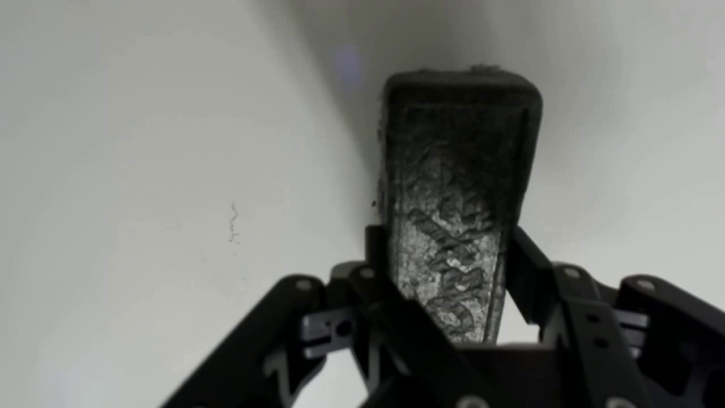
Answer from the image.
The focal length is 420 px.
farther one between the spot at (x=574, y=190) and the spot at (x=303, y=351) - the spot at (x=574, y=190)
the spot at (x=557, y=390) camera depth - 83 mm
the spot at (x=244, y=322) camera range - 101 mm
